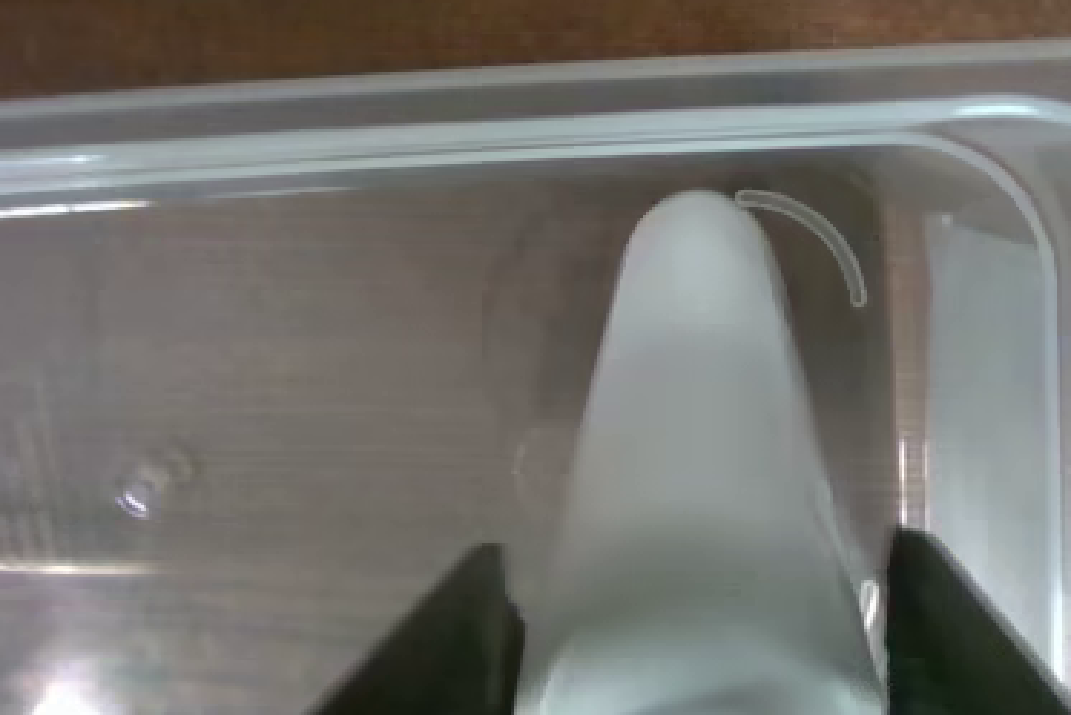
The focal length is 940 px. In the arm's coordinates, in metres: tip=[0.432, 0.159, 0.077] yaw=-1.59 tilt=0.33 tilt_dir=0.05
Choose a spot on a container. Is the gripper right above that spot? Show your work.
Container: at (170, 328)
Spot straight below the gripper: (669, 388)
Offset right in the picture ≈ -0.098 m
Offset up in the picture ≈ 0.010 m
Picture right, in the arm's axes = (cos(yaw), sin(yaw)) = (cos(-1.59), sin(-1.59)) = (-0.019, -1.000)
Picture up, in the arm's axes = (-sin(yaw), cos(yaw)) = (1.000, -0.019)
Move = offset right * picture right + offset up * picture up = -0.098 * (-0.019, -1.000) + 0.010 * (1.000, -0.019) = (0.012, 0.098) m
Target = tip + move = (0.432, 0.159) + (0.012, 0.098) = (0.444, 0.257) m
Distance to move = sqrt(0.012^2 + 0.098^2) = 0.099 m
Lined up (within 0.02 m)? 0.099 >= 0.02, so no
